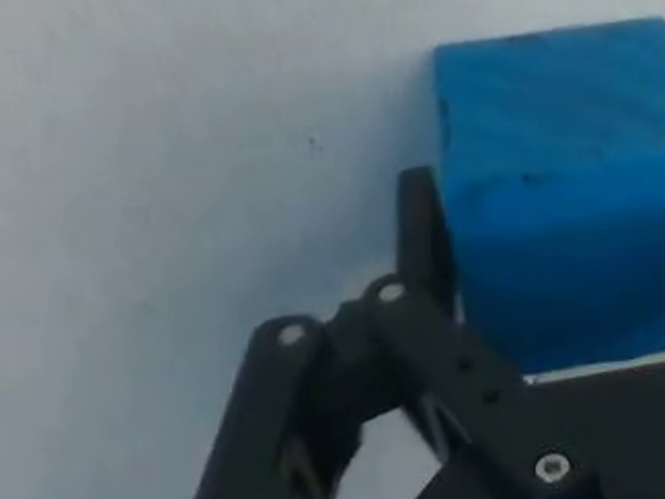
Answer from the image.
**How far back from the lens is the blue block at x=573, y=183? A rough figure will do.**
Depth: 9 inches.

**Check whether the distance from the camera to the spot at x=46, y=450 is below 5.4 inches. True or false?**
false

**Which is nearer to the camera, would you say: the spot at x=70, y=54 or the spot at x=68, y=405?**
The spot at x=70, y=54 is closer.

